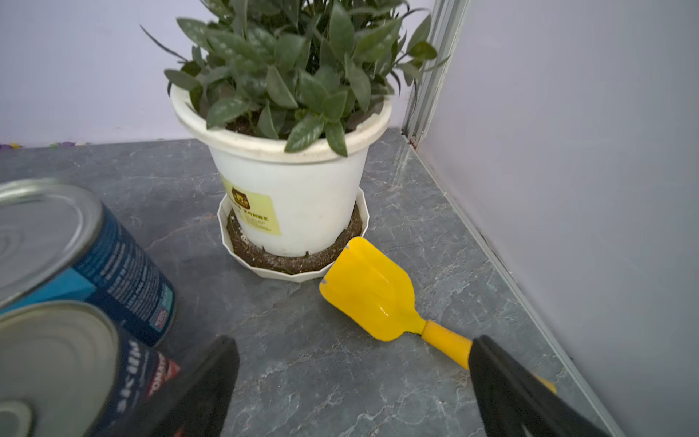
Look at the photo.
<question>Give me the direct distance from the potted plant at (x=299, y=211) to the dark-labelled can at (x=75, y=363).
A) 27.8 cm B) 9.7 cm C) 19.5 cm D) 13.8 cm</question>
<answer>D)</answer>
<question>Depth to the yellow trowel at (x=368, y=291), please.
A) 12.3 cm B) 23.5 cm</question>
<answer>B)</answer>
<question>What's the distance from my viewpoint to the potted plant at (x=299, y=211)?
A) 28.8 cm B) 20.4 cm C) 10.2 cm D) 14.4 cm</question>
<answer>B)</answer>
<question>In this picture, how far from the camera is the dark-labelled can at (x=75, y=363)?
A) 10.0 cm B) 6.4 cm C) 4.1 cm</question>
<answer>A)</answer>
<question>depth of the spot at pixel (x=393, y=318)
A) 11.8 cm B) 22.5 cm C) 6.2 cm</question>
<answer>B)</answer>
